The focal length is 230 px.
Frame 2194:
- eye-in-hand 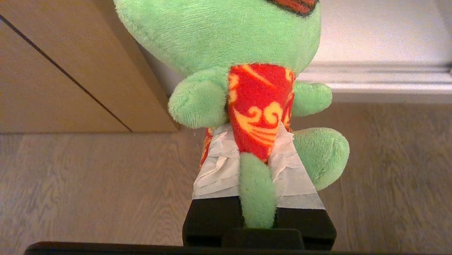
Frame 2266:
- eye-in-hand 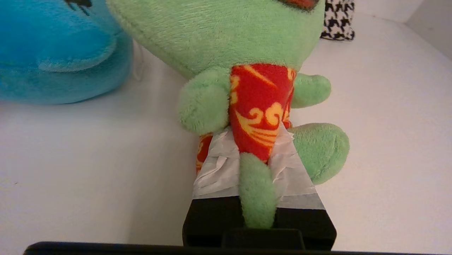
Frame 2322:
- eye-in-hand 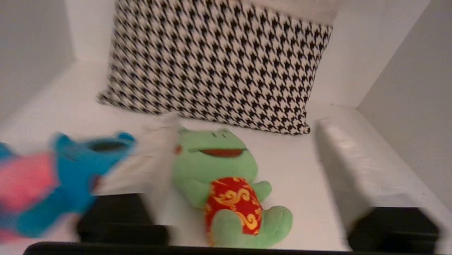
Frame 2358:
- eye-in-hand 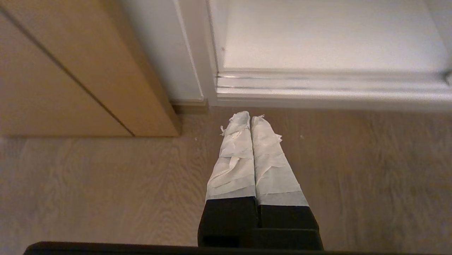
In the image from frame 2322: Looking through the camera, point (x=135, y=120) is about 46 cm away.
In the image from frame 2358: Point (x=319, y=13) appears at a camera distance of 86 cm.
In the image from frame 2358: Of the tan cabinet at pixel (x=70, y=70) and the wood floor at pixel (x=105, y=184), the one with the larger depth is the wood floor.
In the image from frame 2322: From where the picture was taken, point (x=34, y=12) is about 41 cm away.
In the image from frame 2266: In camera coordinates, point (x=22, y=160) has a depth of 15 cm.
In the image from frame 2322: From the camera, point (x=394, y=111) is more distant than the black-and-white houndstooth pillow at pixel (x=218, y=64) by 13 cm.
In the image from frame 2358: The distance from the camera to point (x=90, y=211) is 68 cm.
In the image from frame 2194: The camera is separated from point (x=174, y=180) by 69 cm.
